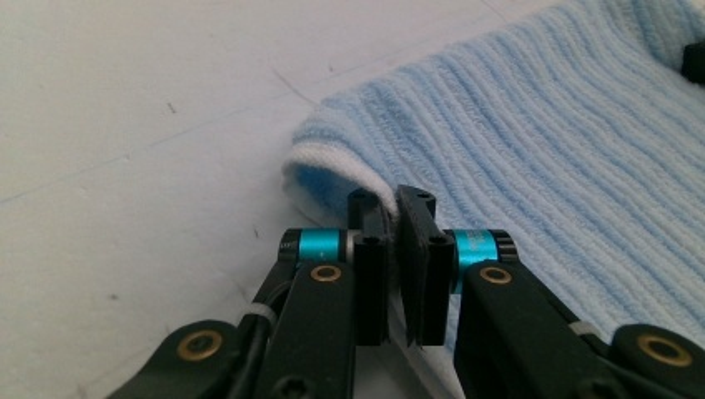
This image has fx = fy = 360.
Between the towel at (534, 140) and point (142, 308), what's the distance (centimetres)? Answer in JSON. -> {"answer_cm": 14.8}
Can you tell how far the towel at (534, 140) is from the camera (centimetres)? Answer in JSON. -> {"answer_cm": 14.6}
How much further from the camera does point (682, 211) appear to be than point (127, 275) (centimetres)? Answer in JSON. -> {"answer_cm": 4.7}
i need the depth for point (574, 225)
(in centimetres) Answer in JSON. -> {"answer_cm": 11.7}
